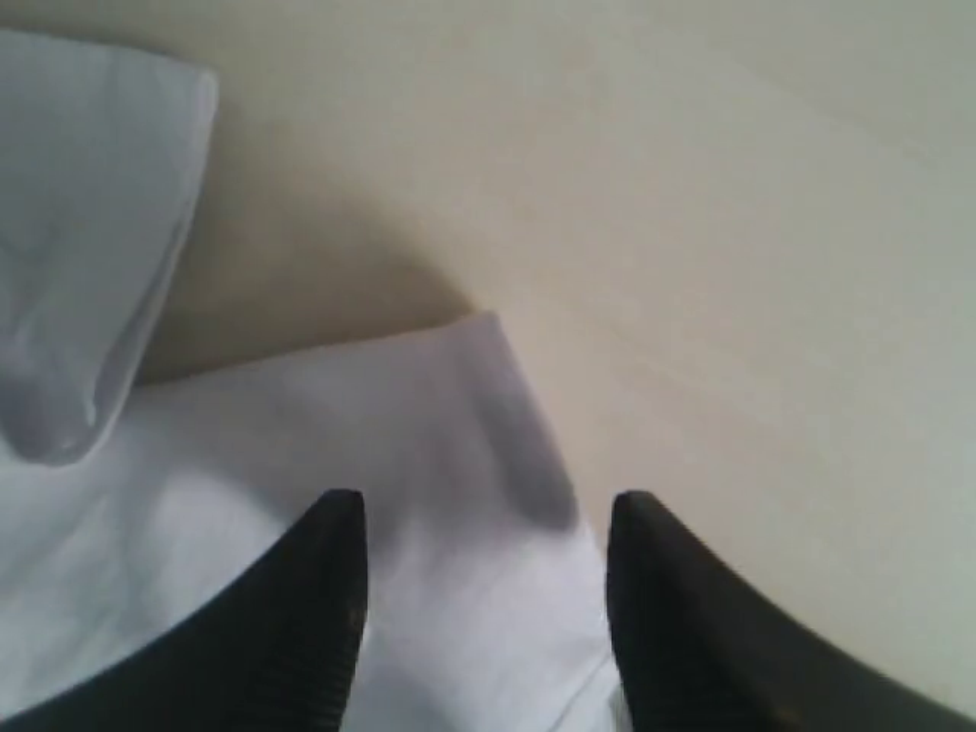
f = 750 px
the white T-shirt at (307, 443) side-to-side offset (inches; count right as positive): -1.3
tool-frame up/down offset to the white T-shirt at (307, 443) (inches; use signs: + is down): -0.1
